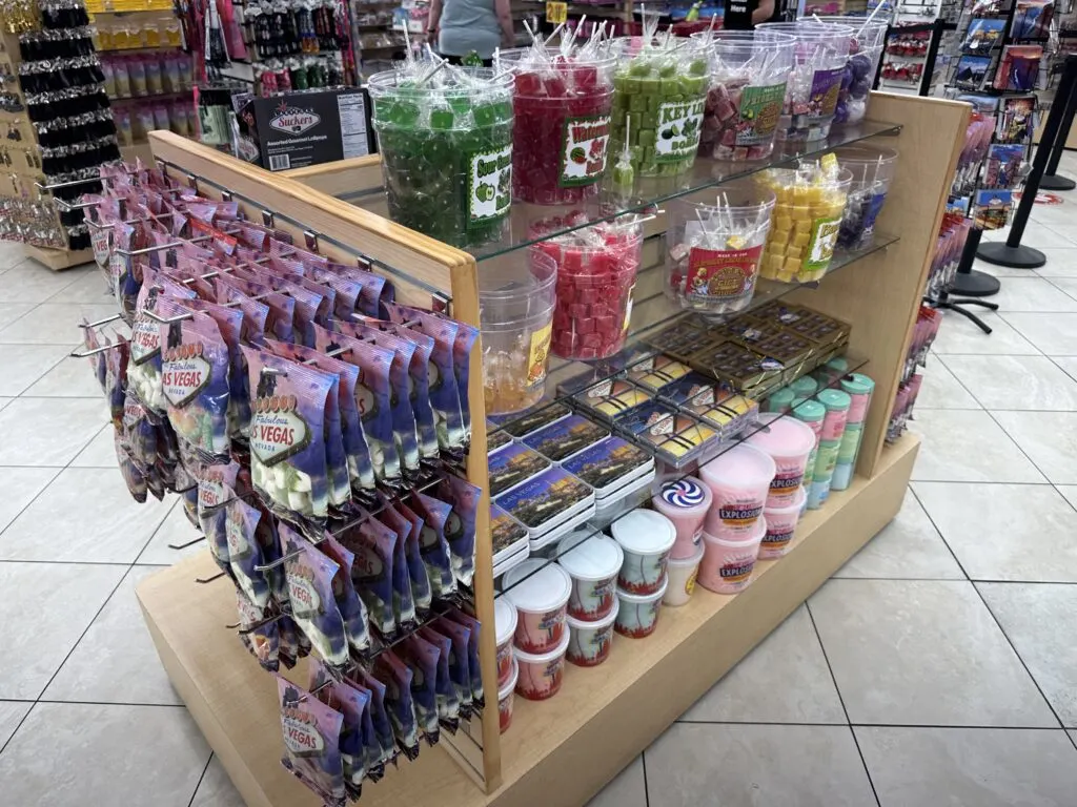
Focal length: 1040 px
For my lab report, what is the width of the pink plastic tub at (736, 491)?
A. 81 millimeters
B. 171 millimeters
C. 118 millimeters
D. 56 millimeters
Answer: C
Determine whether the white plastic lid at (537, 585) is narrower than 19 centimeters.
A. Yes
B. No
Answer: A
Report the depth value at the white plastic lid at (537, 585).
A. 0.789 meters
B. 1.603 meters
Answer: B
